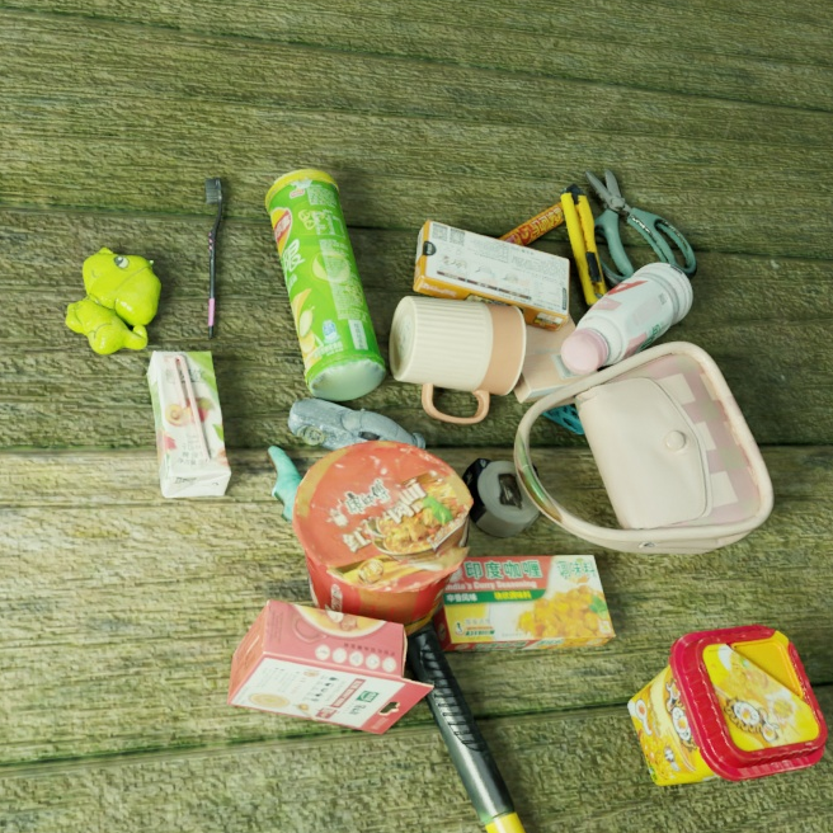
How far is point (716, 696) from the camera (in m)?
0.88
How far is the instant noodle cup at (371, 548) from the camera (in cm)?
91.1
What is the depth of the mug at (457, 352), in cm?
107.3
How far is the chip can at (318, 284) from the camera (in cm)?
106.5
